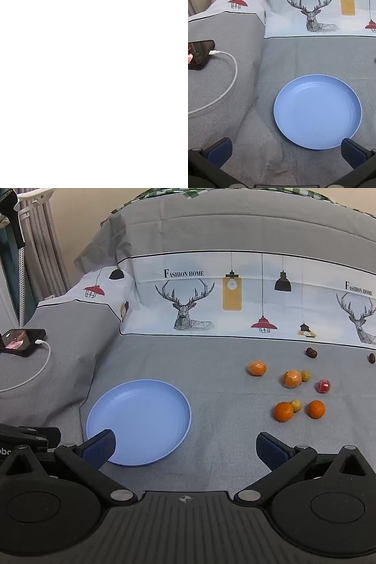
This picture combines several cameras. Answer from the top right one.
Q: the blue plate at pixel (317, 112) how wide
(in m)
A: About 0.199 meters.
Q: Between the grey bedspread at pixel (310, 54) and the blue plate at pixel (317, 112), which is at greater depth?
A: The grey bedspread.
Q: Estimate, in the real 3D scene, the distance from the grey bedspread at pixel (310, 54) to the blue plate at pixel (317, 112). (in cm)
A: About 21.1 centimeters.
